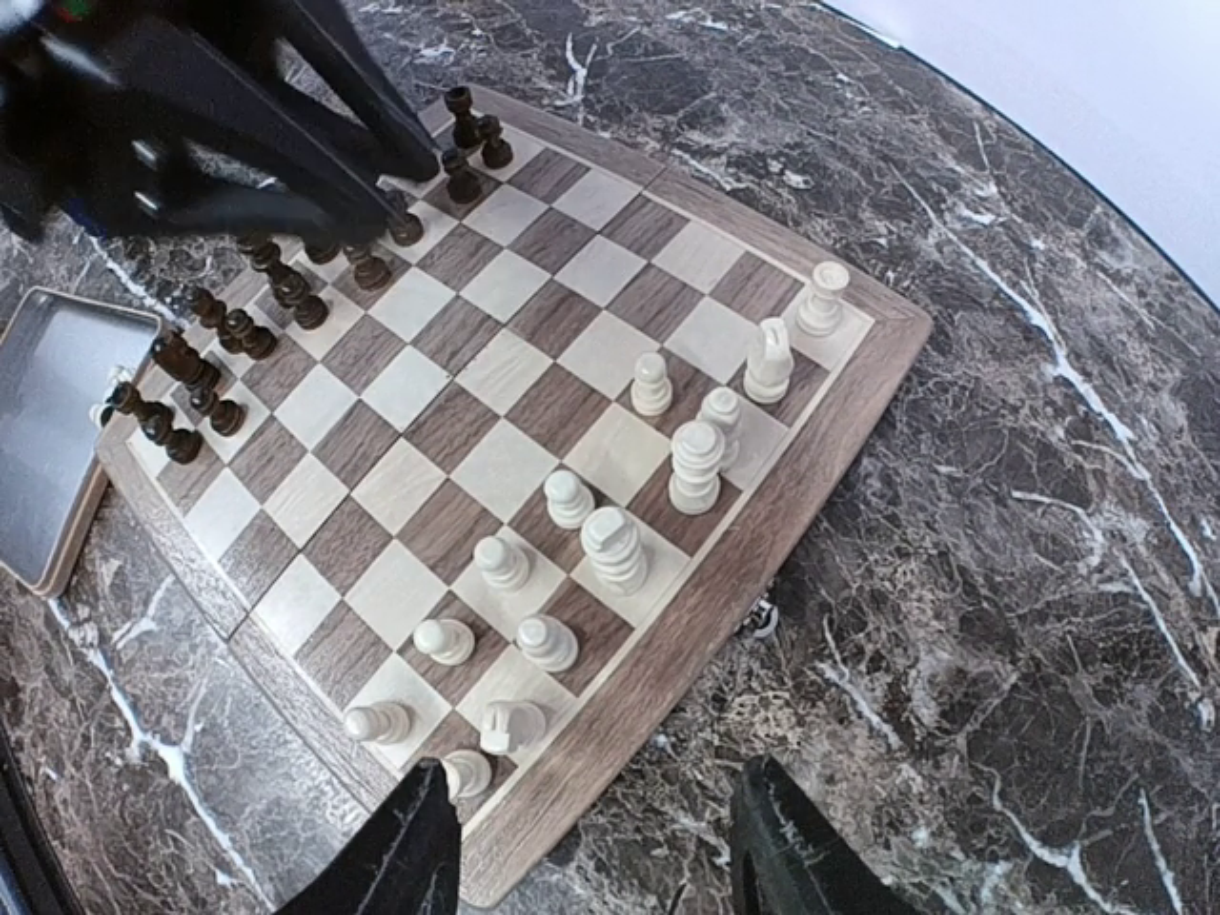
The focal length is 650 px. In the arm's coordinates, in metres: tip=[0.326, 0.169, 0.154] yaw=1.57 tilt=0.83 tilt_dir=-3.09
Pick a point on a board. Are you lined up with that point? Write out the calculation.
Board: at (405, 437)
Where the gripper would land, going straight down: (615, 747)
Offset right in the image ≈ -0.081 m
Offset up in the image ≈ 0.114 m
Image right, in the arm's axes = (cos(yaw), sin(yaw)) = (cos(1.57), sin(1.57)) = (0.001, 1.000)
Image up, in the arm's axes = (-sin(yaw), cos(yaw)) = (-1.000, 0.001)
Move = offset right · image right + offset up · image up = -0.081 · (0.001, 1.000) + 0.114 · (-1.000, 0.001) = (-0.114, -0.081) m
Goal = tip + move = (0.326, 0.169) + (-0.114, -0.081) = (0.212, 0.088) m
Length of the move = √((-0.114)² + (-0.081)²) = 0.140 m
Lined up (within 0.02 m)? 0.140 ≥ 0.02, so no
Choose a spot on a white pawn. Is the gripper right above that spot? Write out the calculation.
White pawn: at (650, 389)
Where the gripper would land, going straight down: (615, 747)
Offset right in the image ≈ 0.015 m
Offset up in the image ≈ 0.122 m
Image right, in the arm's axes = (cos(yaw), sin(yaw)) = (cos(1.57), sin(1.57)) = (0.001, 1.000)
Image up, in the arm's axes = (-sin(yaw), cos(yaw)) = (-1.000, 0.001)
Move = offset right · image right + offset up · image up = 0.015 · (0.001, 1.000) + 0.122 · (-1.000, 0.001) = (-0.122, 0.015) m
Goal = tip + move = (0.326, 0.169) + (-0.122, 0.015) = (0.204, 0.184) m
Length of the move = √((-0.122)² + 0.015²) = 0.123 m
Lined up (within 0.02 m)? 0.123 ≥ 0.02, so no
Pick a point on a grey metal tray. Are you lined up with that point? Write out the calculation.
Grey metal tray: at (65, 342)
Where the gripper would land, going straight down: (615, 747)
Offset right in the image ≈ -0.350 m
Offset up in the image ≈ 0.206 m
Image right, in the arm's axes = (cos(yaw), sin(yaw)) = (cos(1.57), sin(1.57)) = (0.001, 1.000)
Image up, in the arm's axes = (-sin(yaw), cos(yaw)) = (-1.000, 0.001)
Move = offset right · image right + offset up · image up = -0.350 · (0.001, 1.000) + 0.206 · (-1.000, 0.001) = (-0.206, -0.350) m
Goal = tip + move = (0.326, 0.169) + (-0.206, -0.350) = (0.120, -0.181) m
Length of the move = √((-0.206)² + (-0.350)²) = 0.406 m
Lined up (within 0.02 m)? 0.406 ≥ 0.02, so no
